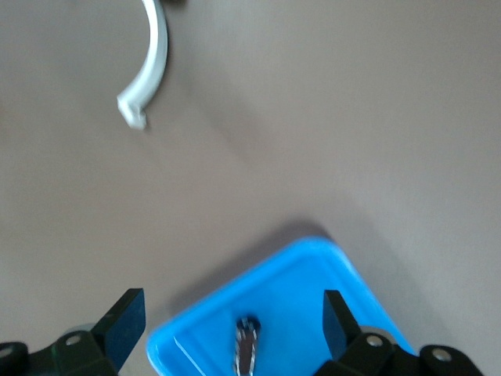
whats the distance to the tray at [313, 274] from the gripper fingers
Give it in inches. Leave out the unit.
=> 7.8
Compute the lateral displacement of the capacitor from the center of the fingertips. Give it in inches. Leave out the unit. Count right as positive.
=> 0.2
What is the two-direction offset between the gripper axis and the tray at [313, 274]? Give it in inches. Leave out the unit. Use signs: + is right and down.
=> 3.1, 1.9
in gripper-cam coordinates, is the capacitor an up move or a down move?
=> down
